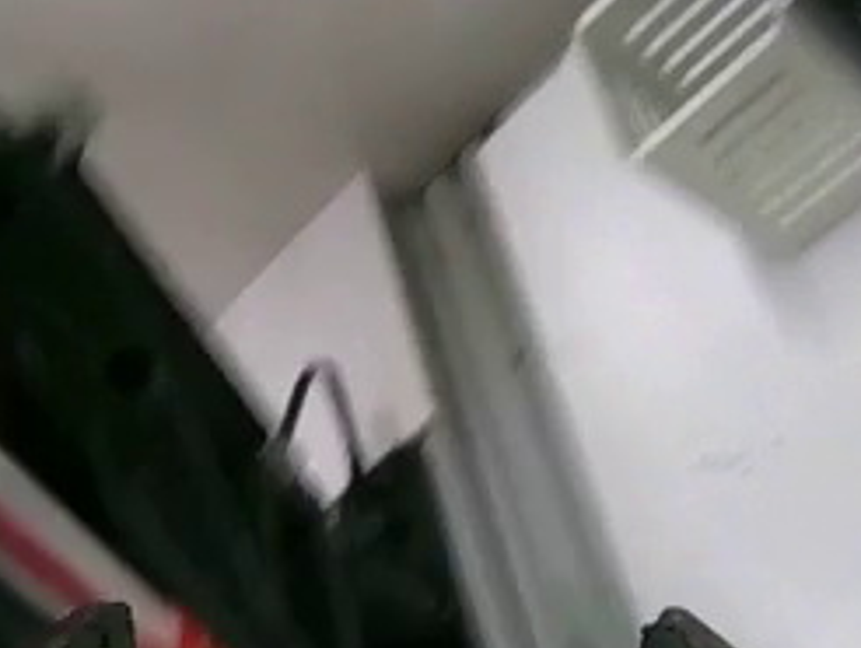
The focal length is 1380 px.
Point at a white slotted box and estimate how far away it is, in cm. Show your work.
Location: (729, 96)
Edge pixels: (645, 165), (816, 25)
Size in the image = sqrt((816 - 645)**2 + (165 - 25)**2) = 221 px
Real size ~ 7.6 cm
Distance = focal length * real size / size in the image = 1380 * 7.6 / 221 = 47.5 cm
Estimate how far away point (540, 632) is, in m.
0.62
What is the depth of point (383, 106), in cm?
77.9
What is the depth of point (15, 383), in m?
0.22
